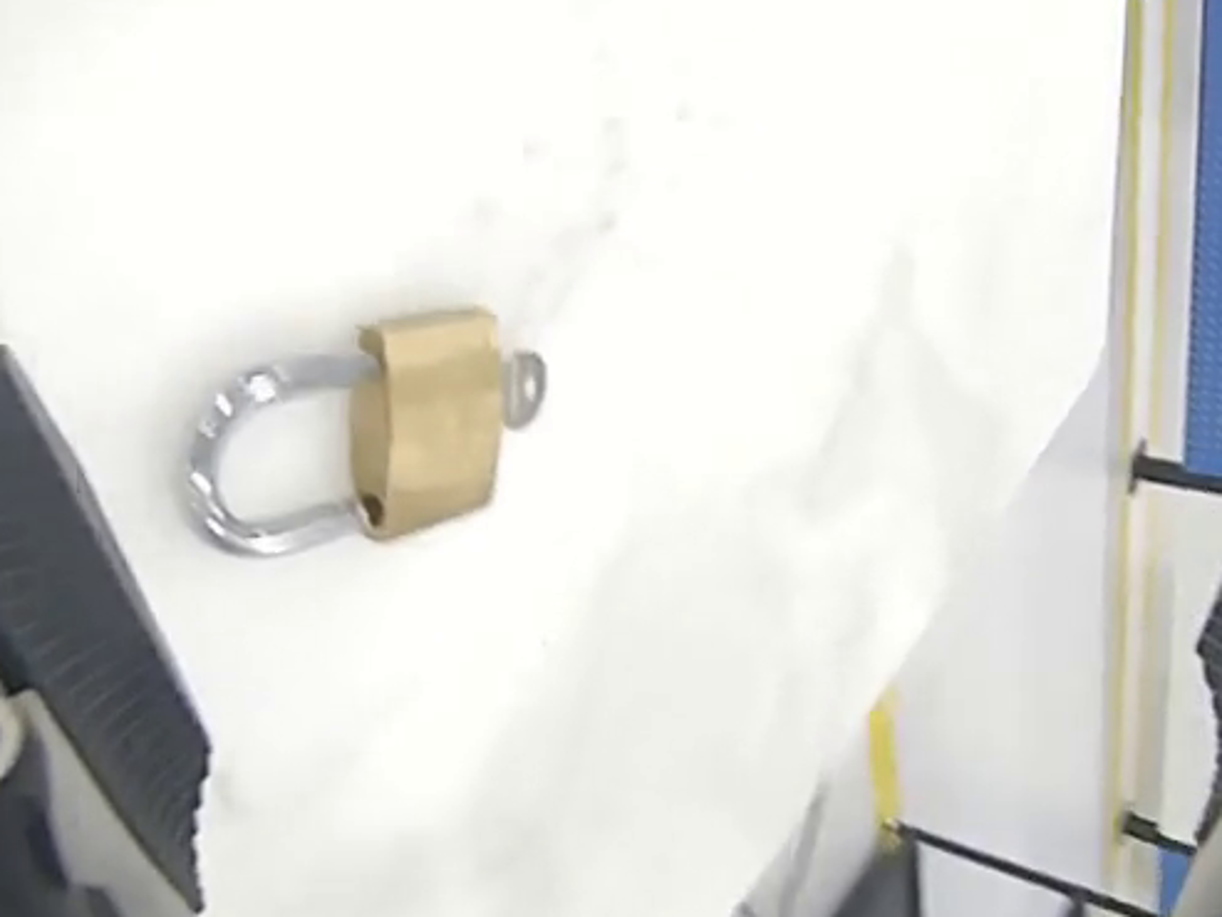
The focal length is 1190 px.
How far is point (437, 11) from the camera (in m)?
0.245
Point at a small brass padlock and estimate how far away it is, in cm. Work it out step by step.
Location: (437, 390)
Edge pixels: (342, 358), (403, 534)
Apparent span = sqrt((403 - 342)^2 + (534 - 358)^2) = 186 px
Actual span: about 3.9 cm
Depth = focal length * actual span / apparent span = 1190 * 3.9 / 186 = 25.0 cm
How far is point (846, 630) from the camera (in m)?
0.512
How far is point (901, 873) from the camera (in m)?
2.617
